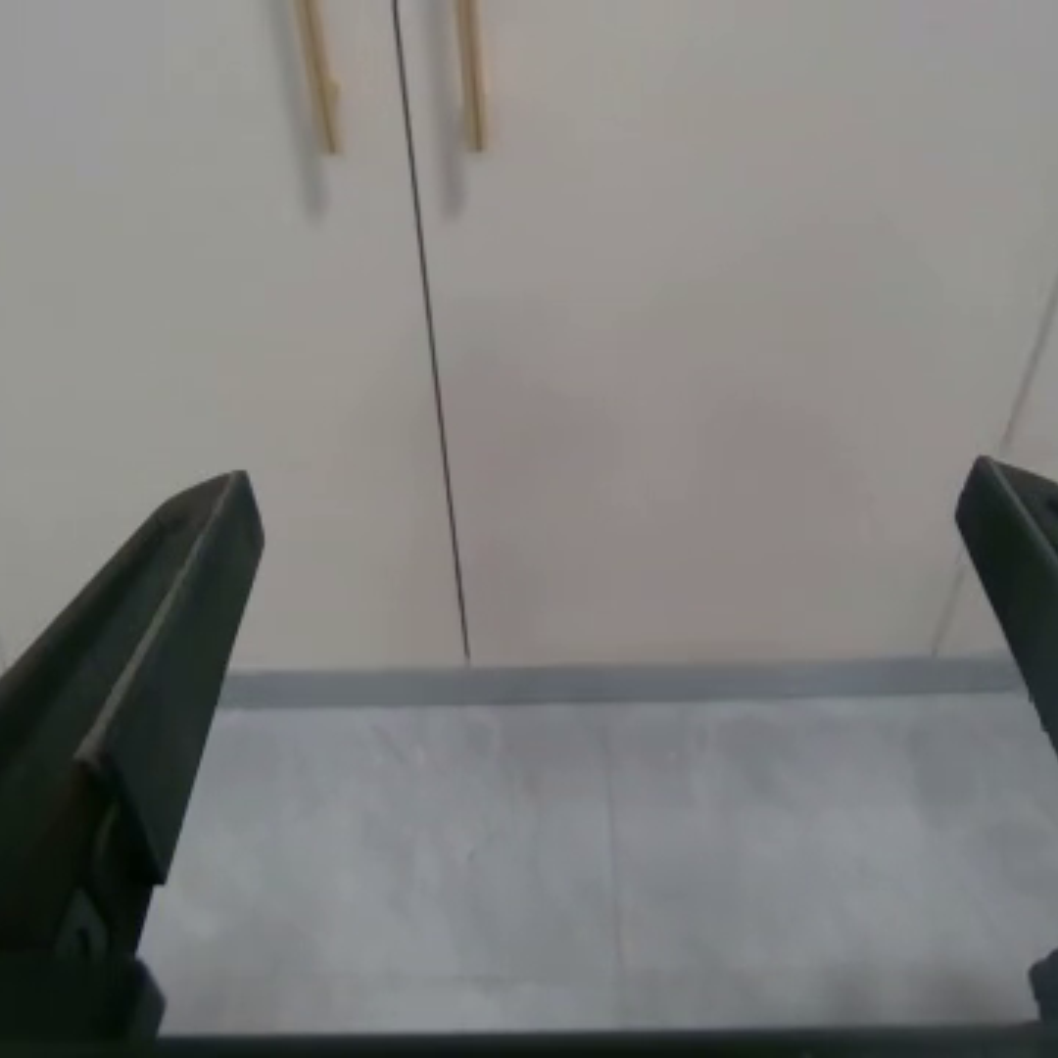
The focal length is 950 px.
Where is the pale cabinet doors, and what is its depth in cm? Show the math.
Pixel: (724, 295)
Opposite edges: (436, 332), (1030, 332)
Apparent size = 1030 - 436 = 594 px
Physical size ~ 40.7 cm
Depth = focal length * physical size / apparent size = 950 * 40.7 / 594 = 65.1 cm
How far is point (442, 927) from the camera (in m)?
0.78
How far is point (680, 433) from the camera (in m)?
0.70
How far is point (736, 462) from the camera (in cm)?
71.8
